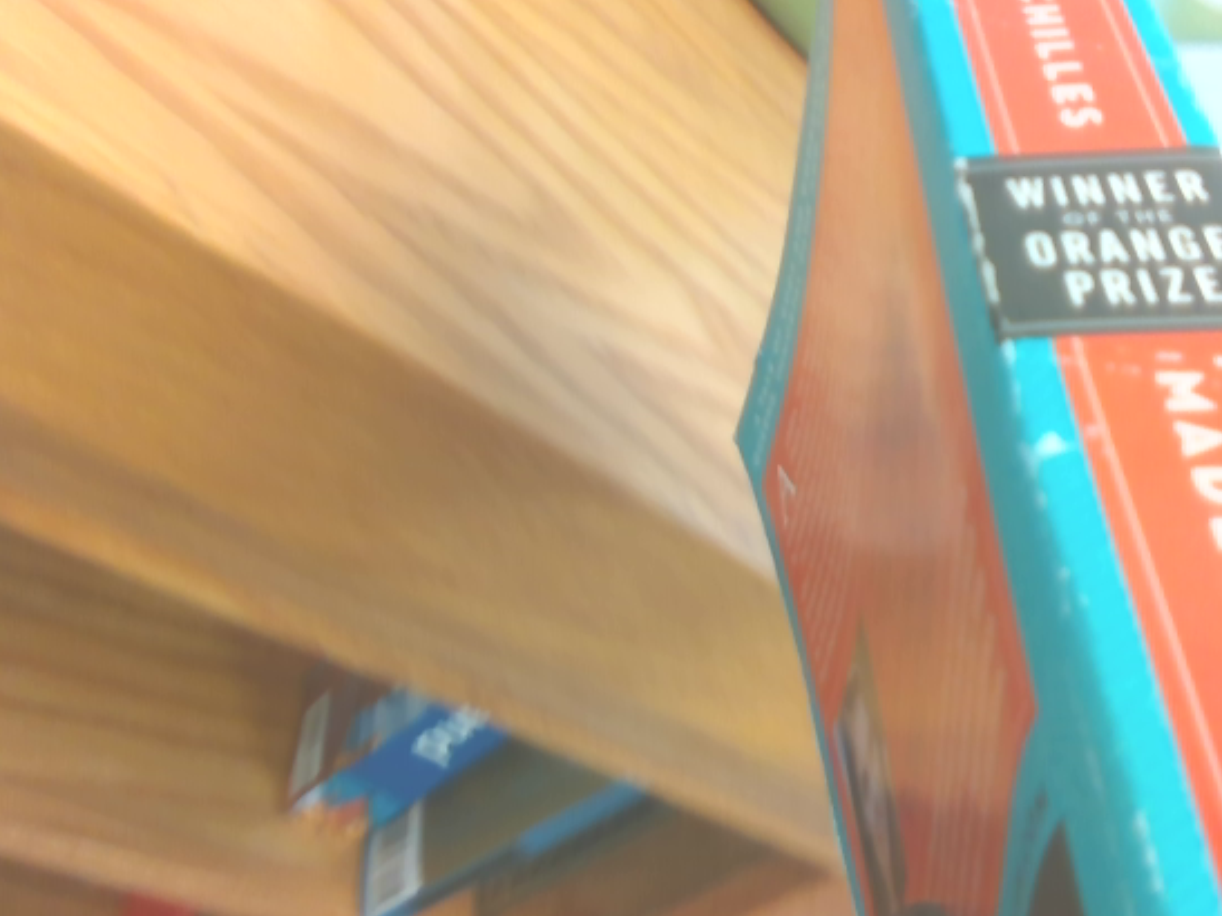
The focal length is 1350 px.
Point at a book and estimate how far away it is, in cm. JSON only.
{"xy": [528, 800], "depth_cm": 52.9}
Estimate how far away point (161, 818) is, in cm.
52.5
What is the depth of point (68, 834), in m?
0.493
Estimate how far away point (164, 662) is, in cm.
56.0
